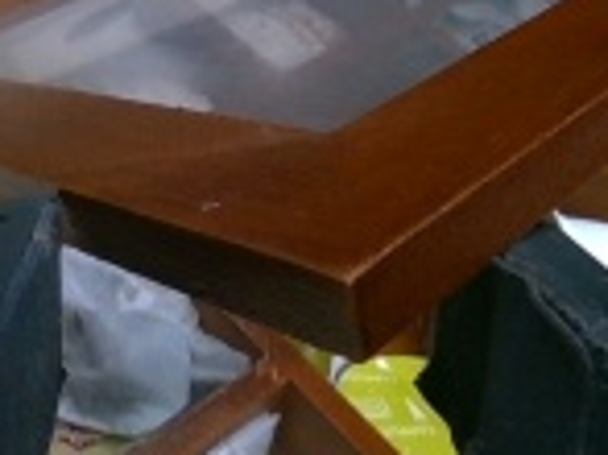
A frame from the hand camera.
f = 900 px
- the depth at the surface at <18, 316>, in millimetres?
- 78 mm
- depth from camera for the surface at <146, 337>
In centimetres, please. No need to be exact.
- 19 cm
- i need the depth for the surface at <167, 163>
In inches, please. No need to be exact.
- 4 in
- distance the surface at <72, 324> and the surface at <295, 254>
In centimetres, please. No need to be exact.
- 13 cm
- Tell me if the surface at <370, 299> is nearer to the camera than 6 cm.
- nope
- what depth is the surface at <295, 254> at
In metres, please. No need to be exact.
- 0.08 m
